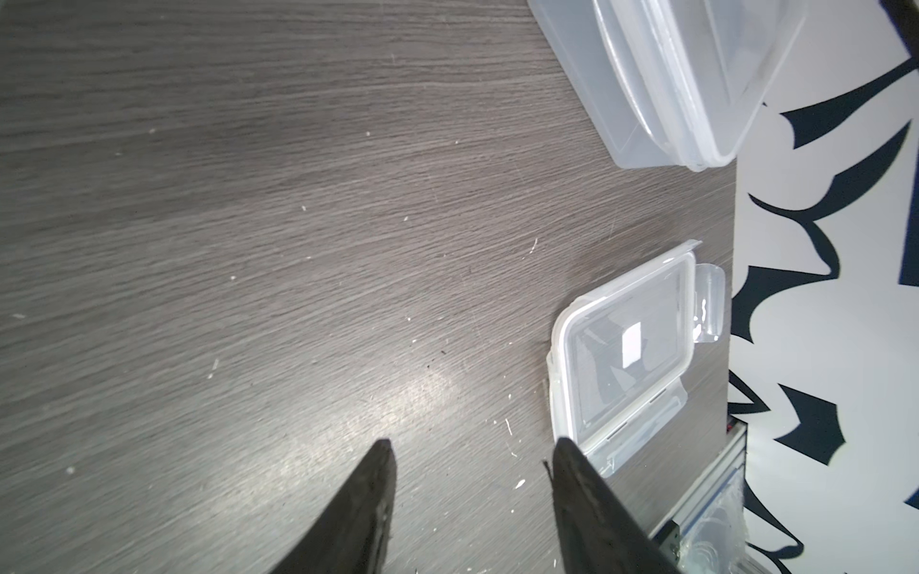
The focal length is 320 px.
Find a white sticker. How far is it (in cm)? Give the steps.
Location: (627, 342)
Edge pixels: (631, 325), (631, 363)
Size in pixels = 363 - 325 = 38 px
Physical size: about 3.8 cm
Distance = focal length * physical size / size in pixels = 320 * 3.8 / 38 = 32.0 cm
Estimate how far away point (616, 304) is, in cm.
30.3
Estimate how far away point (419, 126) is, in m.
0.187
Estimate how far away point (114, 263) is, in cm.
13.1
